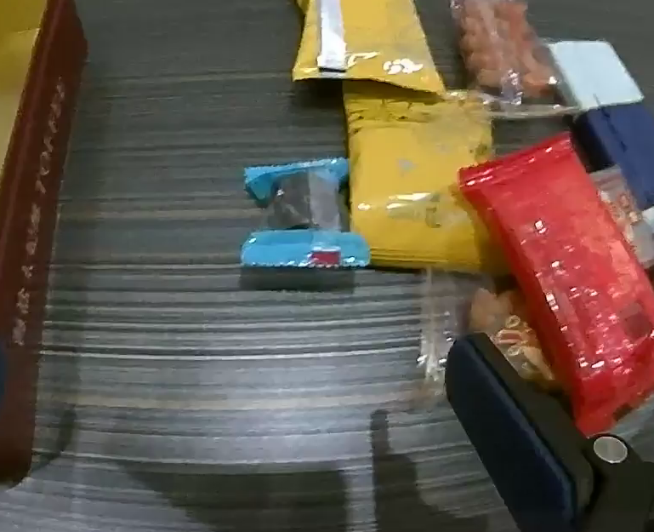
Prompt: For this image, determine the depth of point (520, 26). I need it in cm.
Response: 25.1 centimeters.

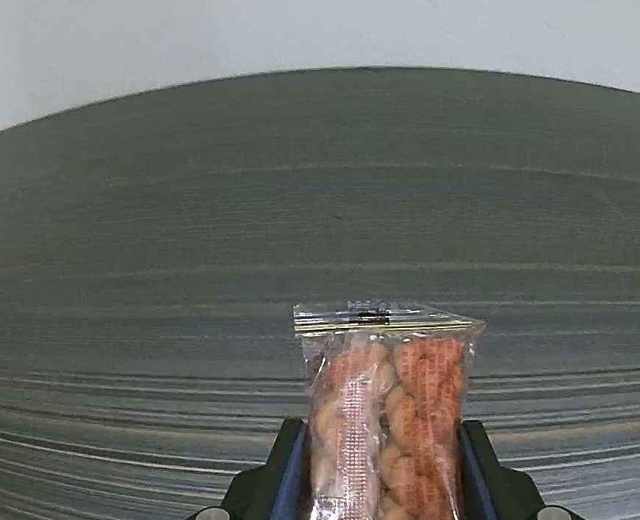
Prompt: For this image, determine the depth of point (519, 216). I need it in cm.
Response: 20.4 centimeters.

